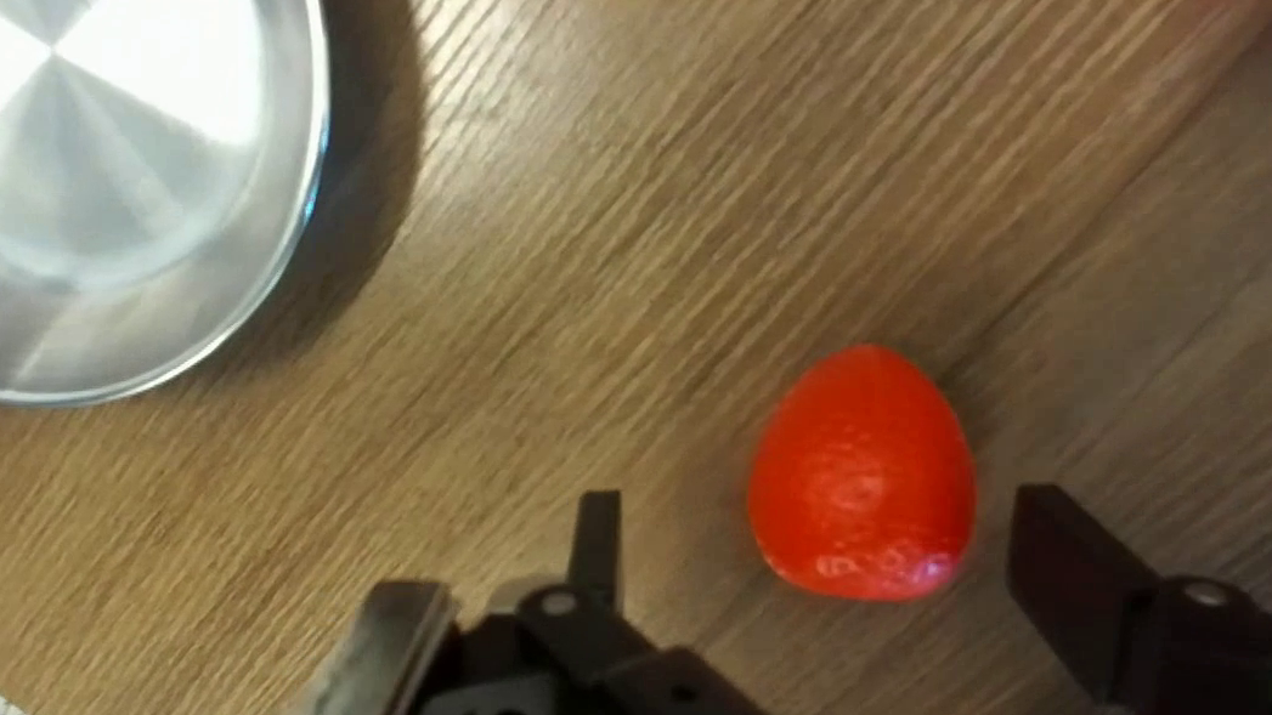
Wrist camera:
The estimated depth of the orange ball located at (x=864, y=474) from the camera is 15.8 cm.
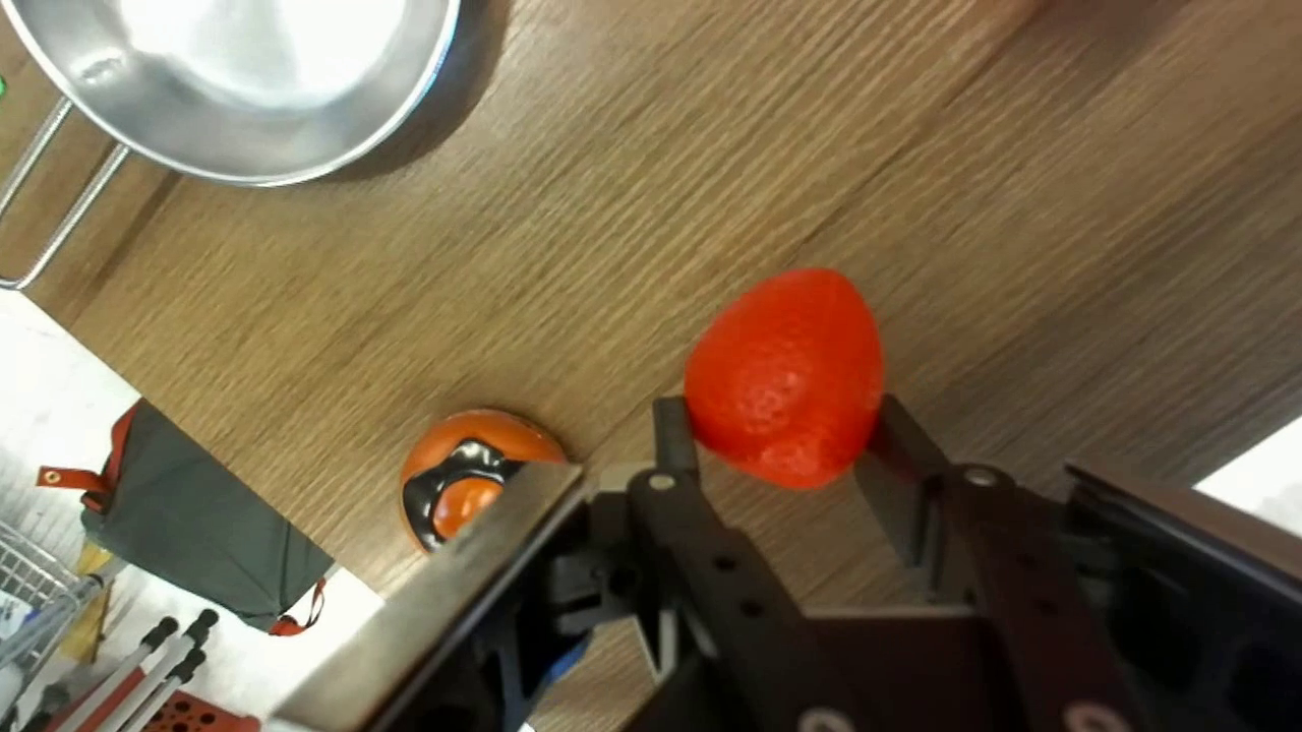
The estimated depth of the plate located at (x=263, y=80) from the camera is 23.5 cm.
